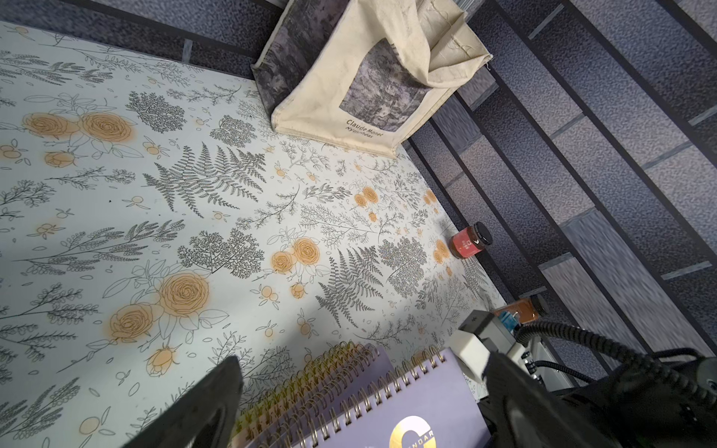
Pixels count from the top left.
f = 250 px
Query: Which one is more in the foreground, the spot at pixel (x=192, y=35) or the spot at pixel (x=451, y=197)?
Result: spot at pixel (x=192, y=35)
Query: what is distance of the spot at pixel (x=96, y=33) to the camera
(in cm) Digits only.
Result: 33.2
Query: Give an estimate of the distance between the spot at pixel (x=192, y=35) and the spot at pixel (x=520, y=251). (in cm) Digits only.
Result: 83.1
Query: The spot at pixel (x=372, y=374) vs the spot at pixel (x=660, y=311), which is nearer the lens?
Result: spot at pixel (x=372, y=374)
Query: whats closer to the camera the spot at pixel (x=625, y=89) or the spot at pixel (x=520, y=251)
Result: spot at pixel (x=625, y=89)
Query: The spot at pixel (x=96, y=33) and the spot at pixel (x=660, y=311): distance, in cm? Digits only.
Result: 109.6
